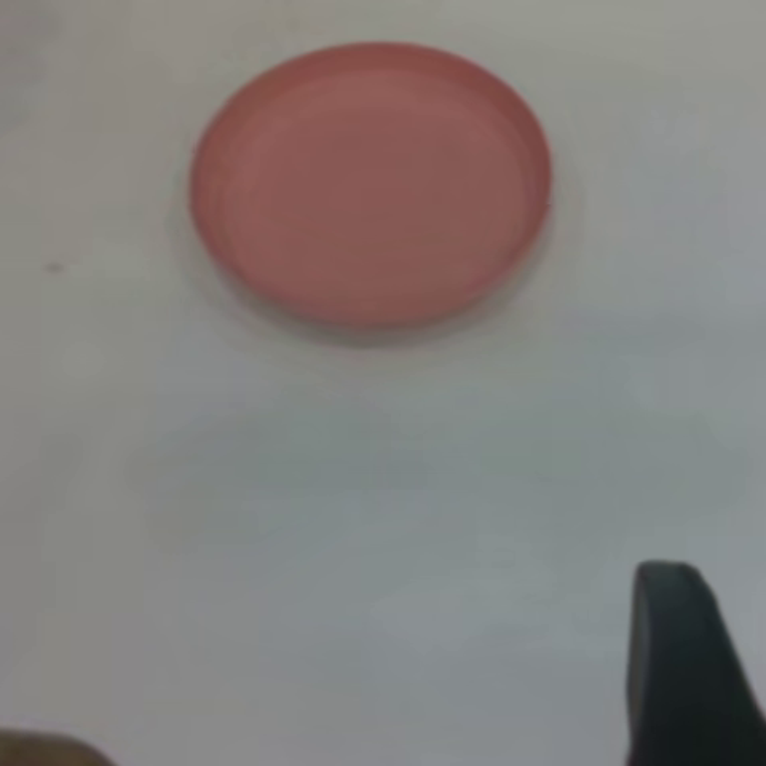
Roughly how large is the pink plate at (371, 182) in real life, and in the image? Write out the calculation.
Physical size ≈ 20.1 cm
Opposite edges: (192, 185), (549, 185)
Apparent size = 549 − 192 = 357 px
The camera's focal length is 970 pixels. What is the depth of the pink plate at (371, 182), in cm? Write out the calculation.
Depth = focal length × physical size / apparent size = 970 × 20.1 / 357 = 54.6 cm
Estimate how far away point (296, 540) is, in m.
0.46
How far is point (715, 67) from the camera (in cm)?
60.4
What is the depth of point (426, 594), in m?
0.45
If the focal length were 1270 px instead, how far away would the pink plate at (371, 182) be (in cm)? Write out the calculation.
Depth = focal length × physical size / apparent size = 1270 × 20.1 / 357 = 71.5 cm
